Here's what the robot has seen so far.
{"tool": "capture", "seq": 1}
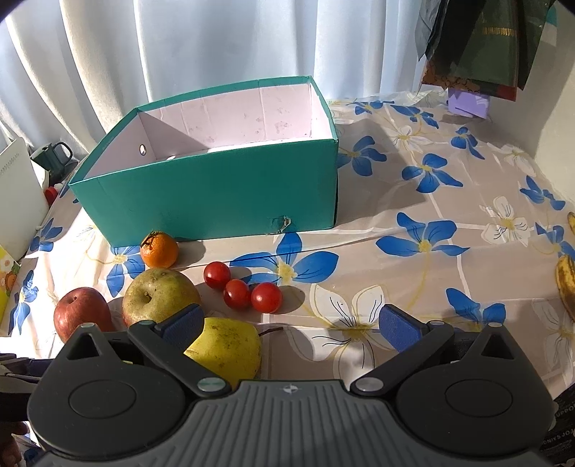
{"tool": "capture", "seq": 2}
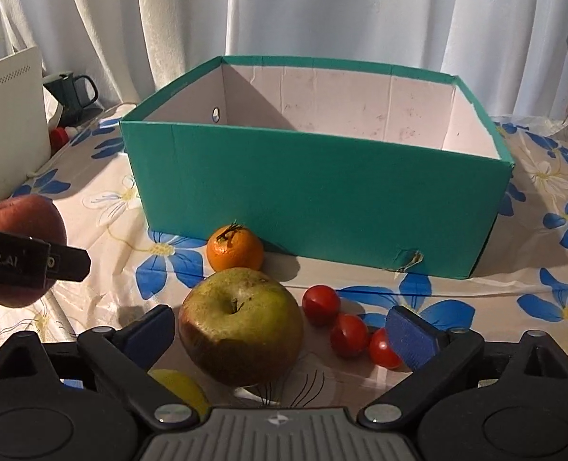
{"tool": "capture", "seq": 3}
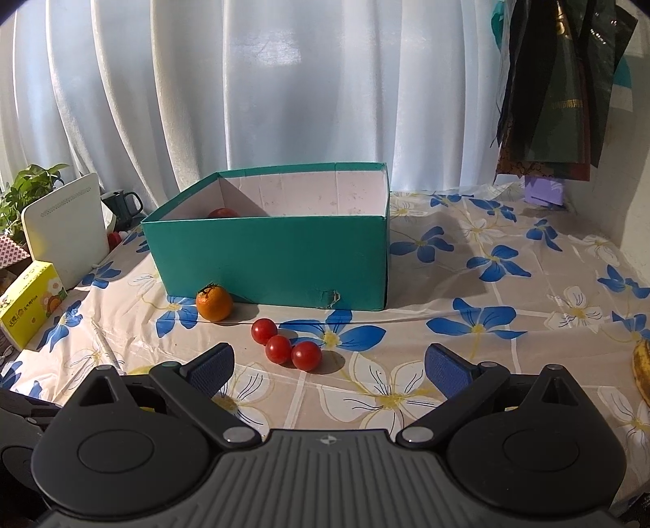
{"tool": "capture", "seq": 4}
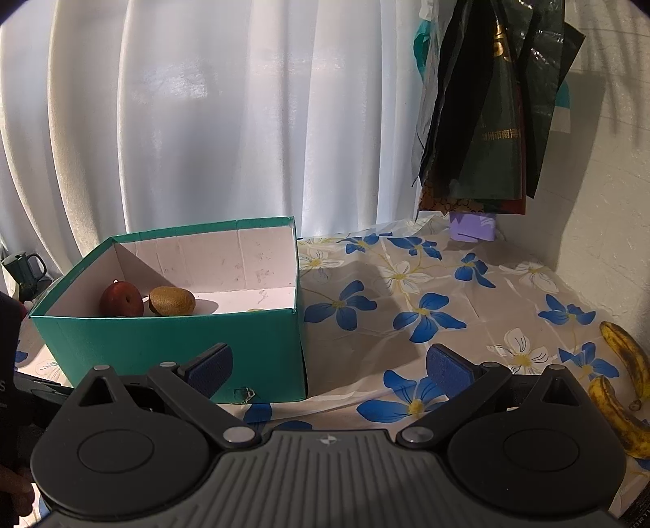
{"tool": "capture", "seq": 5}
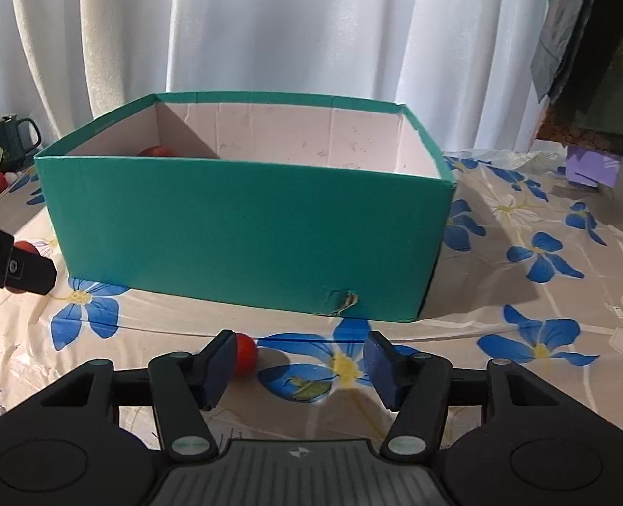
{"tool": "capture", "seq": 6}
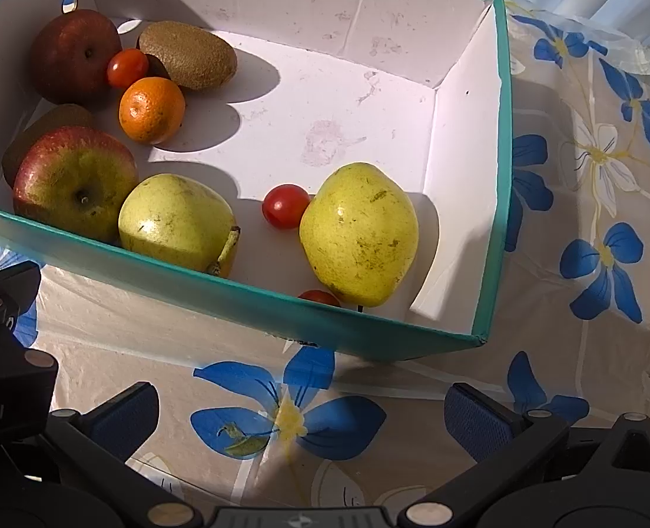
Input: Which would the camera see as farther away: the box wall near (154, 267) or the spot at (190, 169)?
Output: spot at (190, 169)
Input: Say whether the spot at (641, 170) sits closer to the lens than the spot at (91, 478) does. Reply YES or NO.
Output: NO
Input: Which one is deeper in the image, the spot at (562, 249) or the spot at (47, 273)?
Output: spot at (562, 249)
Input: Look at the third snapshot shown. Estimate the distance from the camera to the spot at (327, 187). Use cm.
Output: 45.9
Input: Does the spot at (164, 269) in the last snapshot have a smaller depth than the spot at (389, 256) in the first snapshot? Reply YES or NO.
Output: YES
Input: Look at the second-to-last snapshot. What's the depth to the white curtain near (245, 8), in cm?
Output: 41.0
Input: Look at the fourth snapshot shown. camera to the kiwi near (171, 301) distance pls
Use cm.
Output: 35.3
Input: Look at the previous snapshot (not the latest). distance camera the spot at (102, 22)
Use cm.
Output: 37.4
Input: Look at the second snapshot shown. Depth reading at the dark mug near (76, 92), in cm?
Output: 52.6
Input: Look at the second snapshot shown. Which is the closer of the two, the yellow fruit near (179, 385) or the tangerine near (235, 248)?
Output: yellow fruit
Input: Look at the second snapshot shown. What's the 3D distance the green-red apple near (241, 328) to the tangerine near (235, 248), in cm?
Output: 8.5
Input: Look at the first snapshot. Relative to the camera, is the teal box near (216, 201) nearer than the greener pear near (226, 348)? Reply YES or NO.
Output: NO
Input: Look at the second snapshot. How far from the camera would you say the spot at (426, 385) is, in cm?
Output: 6.5
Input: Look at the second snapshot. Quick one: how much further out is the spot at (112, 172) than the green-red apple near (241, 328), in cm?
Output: 22.6
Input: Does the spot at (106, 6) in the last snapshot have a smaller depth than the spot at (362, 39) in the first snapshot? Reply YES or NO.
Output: YES
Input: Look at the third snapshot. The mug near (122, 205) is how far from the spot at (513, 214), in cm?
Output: 86.0
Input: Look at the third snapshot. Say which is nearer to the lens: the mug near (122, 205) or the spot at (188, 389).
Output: spot at (188, 389)
